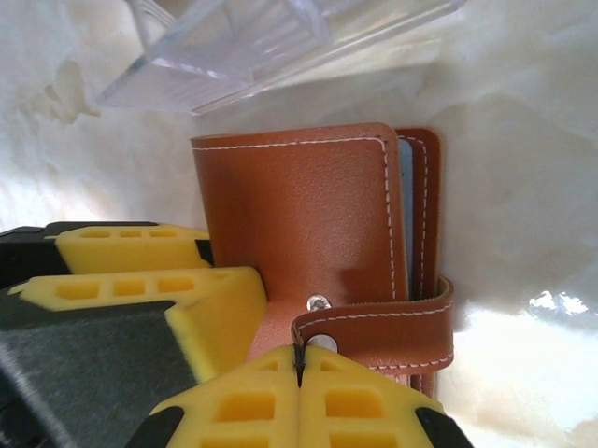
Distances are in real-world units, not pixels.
> How far from the spot at (x=390, y=384) is the spot at (x=24, y=72)?
Approximately 229 millimetres.
> Seen from the camera, which is farther off, the spot at (x=24, y=72) or the spot at (x=390, y=384)?
The spot at (x=24, y=72).
> Camera distance of the spot at (x=104, y=373)?
Approximately 83 millimetres.
> As seen in the photo, which lies farther from the camera: the spot at (x=408, y=223) or the spot at (x=336, y=399)?
The spot at (x=408, y=223).
> Guess how far the spot at (x=291, y=56) is from the lens.
Approximately 107 millimetres.
